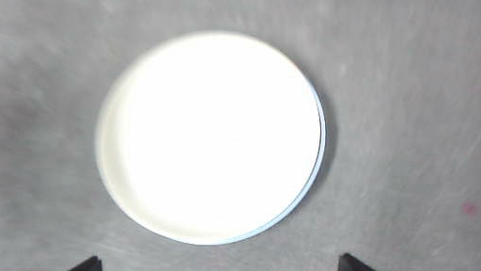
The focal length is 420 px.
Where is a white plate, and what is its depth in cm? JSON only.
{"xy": [210, 130], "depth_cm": 41.3}
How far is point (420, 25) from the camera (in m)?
0.41
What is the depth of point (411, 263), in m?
0.34
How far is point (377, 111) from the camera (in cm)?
38.8
